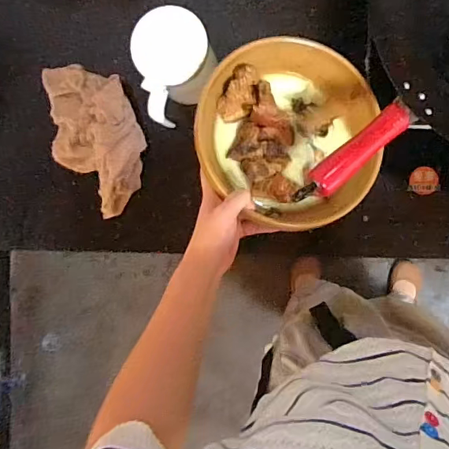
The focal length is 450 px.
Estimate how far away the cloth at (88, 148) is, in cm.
65.9
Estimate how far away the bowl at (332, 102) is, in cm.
55.6
